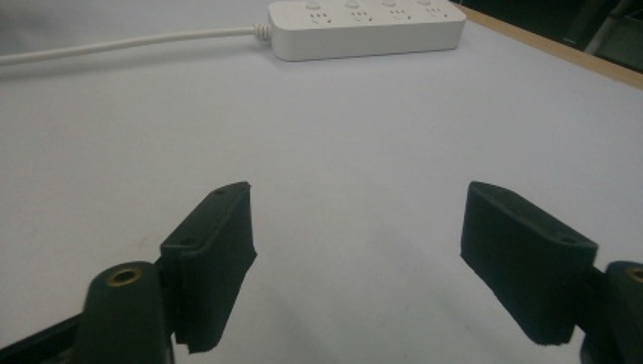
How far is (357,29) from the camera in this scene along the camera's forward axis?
310 mm

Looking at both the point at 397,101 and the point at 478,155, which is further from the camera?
the point at 397,101

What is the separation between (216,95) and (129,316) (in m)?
0.25

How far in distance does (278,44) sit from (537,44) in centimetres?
34.0

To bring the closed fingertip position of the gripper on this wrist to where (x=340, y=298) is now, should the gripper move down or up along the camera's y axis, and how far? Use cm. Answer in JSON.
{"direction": "down", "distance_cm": 5.1}

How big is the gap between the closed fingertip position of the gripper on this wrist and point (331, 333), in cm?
7.5

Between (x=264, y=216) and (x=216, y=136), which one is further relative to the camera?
(x=216, y=136)

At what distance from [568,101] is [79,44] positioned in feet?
1.54

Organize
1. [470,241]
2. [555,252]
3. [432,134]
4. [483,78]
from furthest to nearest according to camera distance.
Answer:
[483,78] → [432,134] → [470,241] → [555,252]

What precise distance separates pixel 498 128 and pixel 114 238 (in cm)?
28.5

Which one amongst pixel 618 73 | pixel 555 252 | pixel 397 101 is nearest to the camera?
pixel 555 252

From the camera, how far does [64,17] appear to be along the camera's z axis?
0.35 meters

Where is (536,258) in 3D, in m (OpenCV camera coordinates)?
(0.048, 0.017, 0.073)

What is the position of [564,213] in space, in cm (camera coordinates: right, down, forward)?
(15.9, 2.0, 21.3)

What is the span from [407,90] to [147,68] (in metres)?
0.24

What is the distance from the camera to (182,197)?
19.9 centimetres

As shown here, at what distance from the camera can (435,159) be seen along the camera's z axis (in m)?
0.24

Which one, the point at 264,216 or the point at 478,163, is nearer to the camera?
the point at 264,216

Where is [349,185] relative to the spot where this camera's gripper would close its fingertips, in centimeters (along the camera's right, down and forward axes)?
(1.0, -0.4, 10.4)

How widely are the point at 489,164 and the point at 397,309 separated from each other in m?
0.14

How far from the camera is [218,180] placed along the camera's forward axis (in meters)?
0.21

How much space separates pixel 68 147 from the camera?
8.72 inches

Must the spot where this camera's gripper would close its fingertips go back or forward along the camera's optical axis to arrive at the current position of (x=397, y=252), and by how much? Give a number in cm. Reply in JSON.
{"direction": "forward", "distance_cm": 7.2}

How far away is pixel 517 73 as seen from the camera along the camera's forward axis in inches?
13.33

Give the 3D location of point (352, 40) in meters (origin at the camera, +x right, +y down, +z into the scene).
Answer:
(0.030, -0.136, 0.316)

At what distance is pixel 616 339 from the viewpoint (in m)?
0.06

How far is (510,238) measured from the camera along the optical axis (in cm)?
8.0
